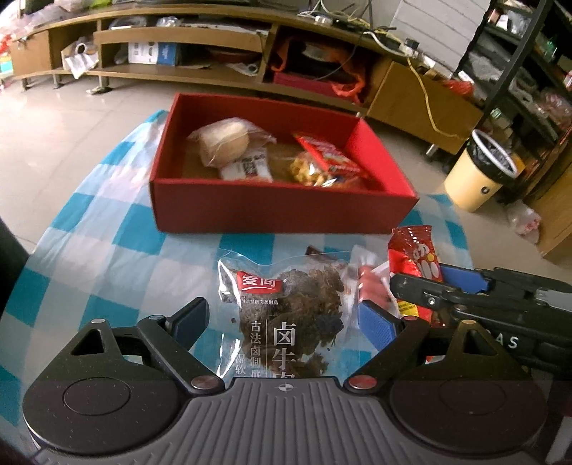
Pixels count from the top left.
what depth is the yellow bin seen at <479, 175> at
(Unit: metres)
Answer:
around 0.807 meters
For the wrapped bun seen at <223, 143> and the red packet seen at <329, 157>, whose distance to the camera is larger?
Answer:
the red packet
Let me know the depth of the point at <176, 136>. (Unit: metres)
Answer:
around 0.291 meters
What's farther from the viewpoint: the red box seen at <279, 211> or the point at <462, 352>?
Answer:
the red box seen at <279, 211>
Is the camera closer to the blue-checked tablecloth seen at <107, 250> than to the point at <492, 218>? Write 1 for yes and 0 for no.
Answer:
1
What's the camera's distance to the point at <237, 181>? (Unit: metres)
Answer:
around 0.222 meters
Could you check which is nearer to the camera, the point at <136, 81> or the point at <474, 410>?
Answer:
the point at <474, 410>
